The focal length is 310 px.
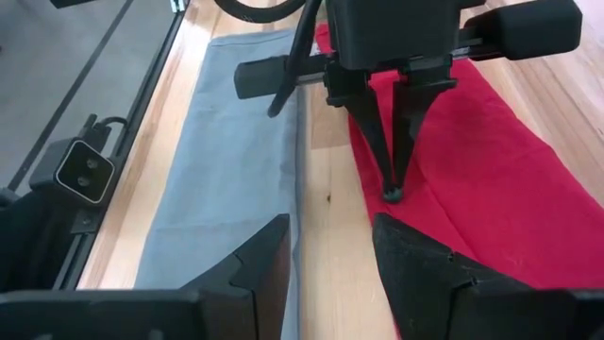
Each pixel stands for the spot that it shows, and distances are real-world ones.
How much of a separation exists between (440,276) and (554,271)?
158 millimetres

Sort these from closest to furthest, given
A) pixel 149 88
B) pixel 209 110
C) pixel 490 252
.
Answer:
pixel 490 252 < pixel 209 110 < pixel 149 88

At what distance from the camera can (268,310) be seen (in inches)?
2.68

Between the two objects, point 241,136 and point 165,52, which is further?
point 165,52

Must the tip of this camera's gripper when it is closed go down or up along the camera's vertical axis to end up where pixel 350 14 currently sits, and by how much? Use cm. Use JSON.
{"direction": "up", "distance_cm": 8.1}

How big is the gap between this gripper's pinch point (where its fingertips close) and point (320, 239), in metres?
0.111

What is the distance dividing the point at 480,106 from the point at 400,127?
100 millimetres

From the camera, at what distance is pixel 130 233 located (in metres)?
0.249

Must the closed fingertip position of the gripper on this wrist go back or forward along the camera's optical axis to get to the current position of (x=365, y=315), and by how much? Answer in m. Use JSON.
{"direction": "forward", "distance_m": 0.073}

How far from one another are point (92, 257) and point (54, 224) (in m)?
0.392

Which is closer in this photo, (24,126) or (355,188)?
(355,188)

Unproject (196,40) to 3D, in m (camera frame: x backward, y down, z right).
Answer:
(-0.400, -0.173, -0.140)

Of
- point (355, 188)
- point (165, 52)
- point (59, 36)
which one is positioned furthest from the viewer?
point (59, 36)

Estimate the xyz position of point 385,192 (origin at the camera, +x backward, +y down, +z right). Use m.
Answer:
(-0.212, 0.014, 0.057)

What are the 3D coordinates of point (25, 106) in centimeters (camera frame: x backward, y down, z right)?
(-194.1, -41.9, -177.6)

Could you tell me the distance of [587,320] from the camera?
3.5cm

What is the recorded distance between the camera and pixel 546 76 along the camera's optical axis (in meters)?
0.257

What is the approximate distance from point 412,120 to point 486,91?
4.48 inches

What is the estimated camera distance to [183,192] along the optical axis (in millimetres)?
252

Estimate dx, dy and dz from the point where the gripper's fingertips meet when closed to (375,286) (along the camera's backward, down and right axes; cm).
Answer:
(-8.2, 5.3, 3.4)

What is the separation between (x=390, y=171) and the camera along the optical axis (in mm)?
202

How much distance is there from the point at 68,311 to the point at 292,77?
6.03 inches

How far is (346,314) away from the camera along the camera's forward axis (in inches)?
7.27

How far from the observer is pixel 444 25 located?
116mm

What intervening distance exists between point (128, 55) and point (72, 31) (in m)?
0.834

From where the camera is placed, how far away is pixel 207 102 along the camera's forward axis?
31.1 centimetres

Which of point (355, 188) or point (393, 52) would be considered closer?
point (393, 52)
